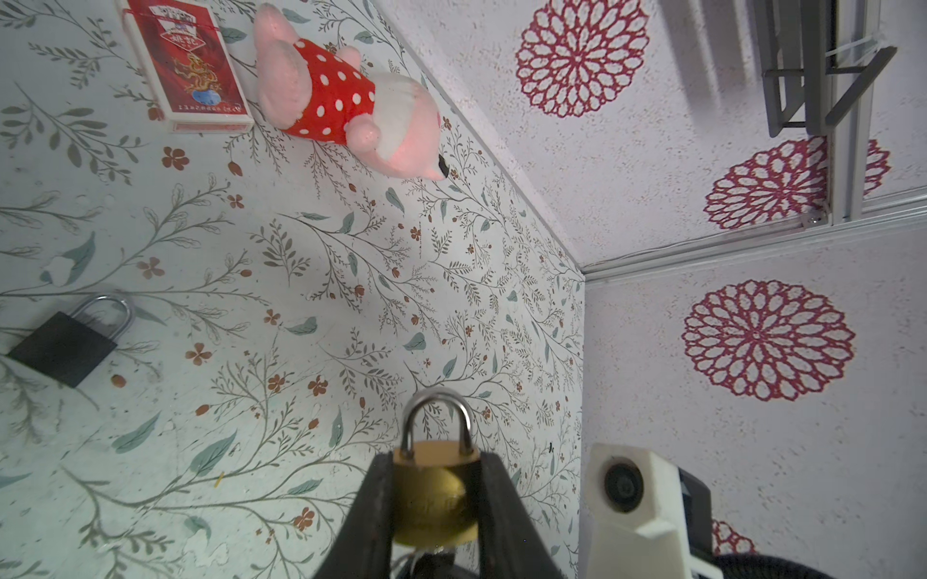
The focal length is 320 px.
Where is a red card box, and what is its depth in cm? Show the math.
Position in the image: (188, 66)
Opposite edges: (148, 78), (225, 48)
Size in the image = sqrt((225 - 148)^2 + (78 - 48)^2) = 83 px
Physical size: about 6.3 cm
Distance from the camera = focal length * physical size / size in the image = 320 * 6.3 / 83 = 24.3 cm
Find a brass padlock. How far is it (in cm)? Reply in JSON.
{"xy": [433, 500], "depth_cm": 7.4}
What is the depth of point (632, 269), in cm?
74.8
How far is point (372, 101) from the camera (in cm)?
30.3
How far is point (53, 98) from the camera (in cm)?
20.1
